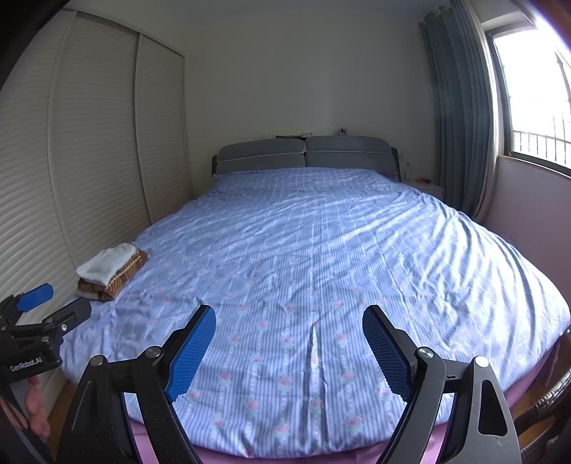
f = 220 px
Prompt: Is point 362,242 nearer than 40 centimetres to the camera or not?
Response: nope

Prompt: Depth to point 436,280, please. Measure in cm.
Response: 47.8 centimetres

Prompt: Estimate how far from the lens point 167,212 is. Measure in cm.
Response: 197.2 centimetres

